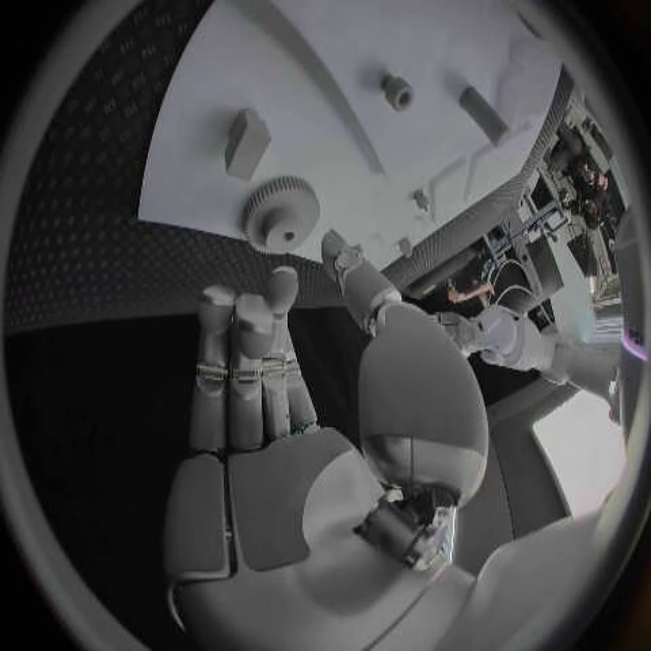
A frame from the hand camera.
The gear at (281, 216) appears at a camera distance of 114 mm.
The estimated depth of the small block at (248, 140) from the camera is 57 mm.
The difference in camera distance, the spot at pixel (391, 209) minus the spot at pixel (358, 197), is 35 mm.
distance from the small block at (248, 140) to the gear at (281, 216) is roughly 58 mm
Relative to the camera, the spot at pixel (190, 299) is deeper than the spot at pixel (189, 240) by 61 mm.
The spot at pixel (398, 236) sits deeper in the scene than the spot at pixel (288, 149), by 170 mm.
By my estimate, the spot at pixel (357, 217) is 183 mm from the camera.
The estimated distance from the spot at pixel (190, 299) to the spot at pixel (357, 217) is 199 mm.
